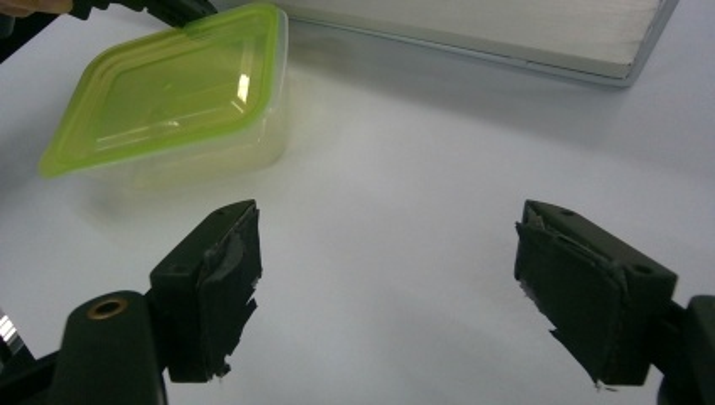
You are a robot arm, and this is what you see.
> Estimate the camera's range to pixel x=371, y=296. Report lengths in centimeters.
18.2
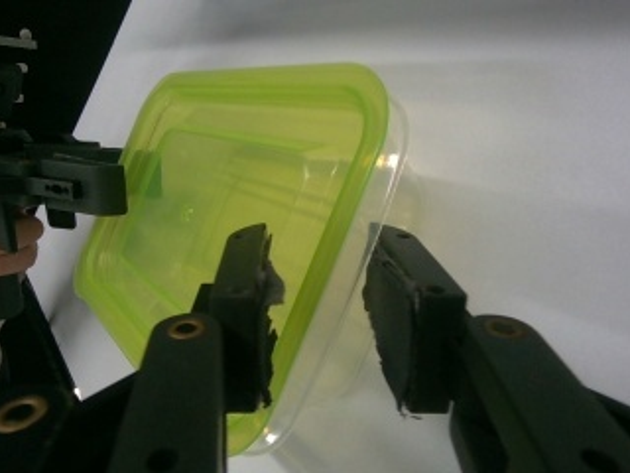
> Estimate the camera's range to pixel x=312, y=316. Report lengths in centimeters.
9.9
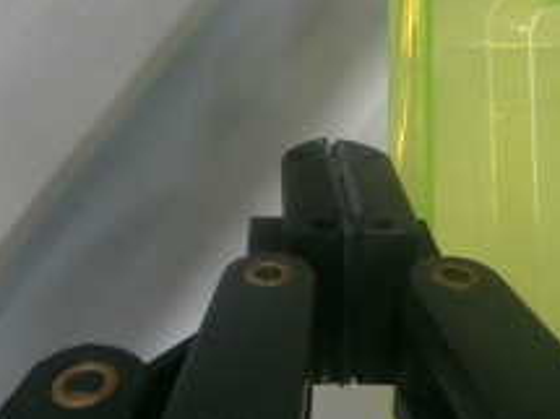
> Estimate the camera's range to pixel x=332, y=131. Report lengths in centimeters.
14.8
